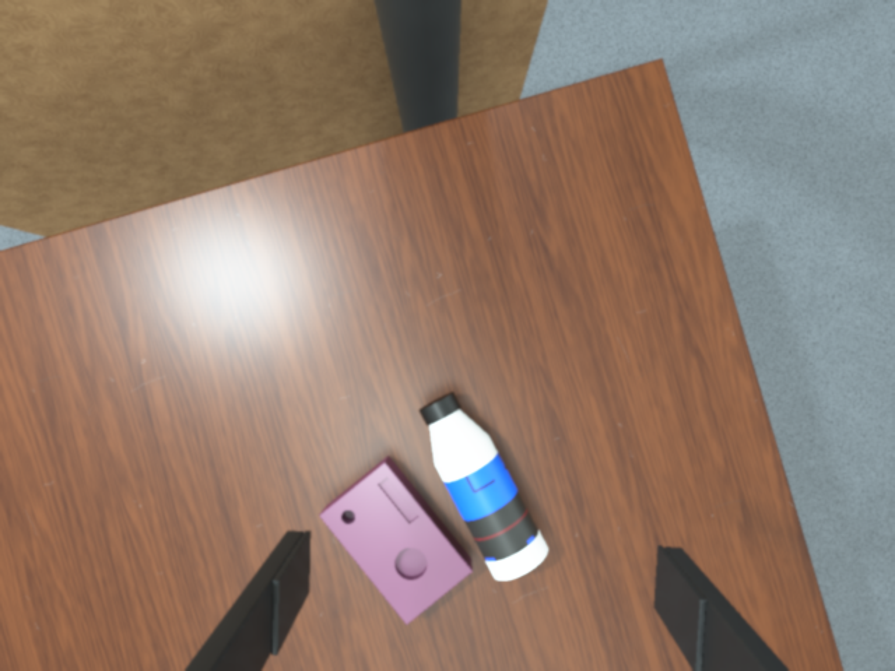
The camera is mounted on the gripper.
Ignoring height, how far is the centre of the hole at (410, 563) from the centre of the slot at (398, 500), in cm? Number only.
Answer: 4.8
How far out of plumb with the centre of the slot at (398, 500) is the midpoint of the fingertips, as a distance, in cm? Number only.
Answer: 9.1
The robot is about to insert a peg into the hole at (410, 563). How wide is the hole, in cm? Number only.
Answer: 2.4
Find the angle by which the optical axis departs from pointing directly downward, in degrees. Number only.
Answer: 1
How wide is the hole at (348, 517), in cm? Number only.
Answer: 1.1
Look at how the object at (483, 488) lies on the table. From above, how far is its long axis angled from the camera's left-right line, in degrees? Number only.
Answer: 62
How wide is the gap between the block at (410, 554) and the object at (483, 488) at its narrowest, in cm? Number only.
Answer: 1.2
